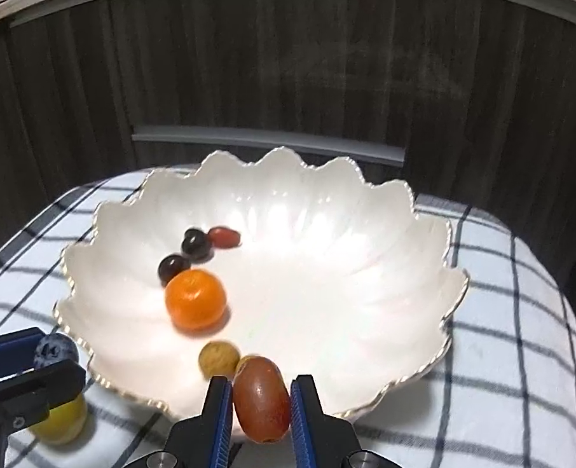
Tell me the distance between the camera and the red grape at (x=262, y=406).
A. 235 mm
B. 108 mm
B
Between the white scalloped bowl at (x=351, y=238) and the spot at pixel (x=267, y=88), what's closest to the camera?
A. the spot at pixel (x=267, y=88)
B. the white scalloped bowl at (x=351, y=238)
B
Please compare the yellow-green fruit at (x=61, y=419) and the spot at pixel (x=253, y=128) and say which is nearer to the camera.
A. the yellow-green fruit at (x=61, y=419)
B. the spot at pixel (x=253, y=128)
A
